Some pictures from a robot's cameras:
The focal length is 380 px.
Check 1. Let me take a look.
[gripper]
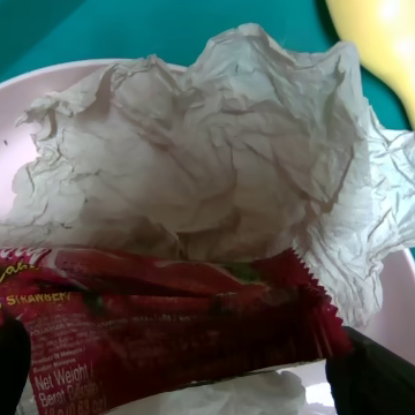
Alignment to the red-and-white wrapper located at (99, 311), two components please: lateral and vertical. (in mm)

20 left and 6 up

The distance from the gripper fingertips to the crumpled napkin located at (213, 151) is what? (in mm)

50

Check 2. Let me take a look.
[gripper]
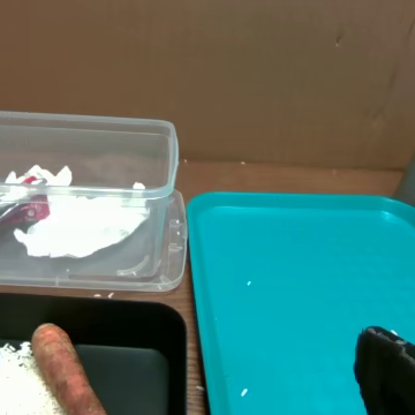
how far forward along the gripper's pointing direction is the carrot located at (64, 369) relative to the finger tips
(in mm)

101

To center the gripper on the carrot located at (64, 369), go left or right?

left

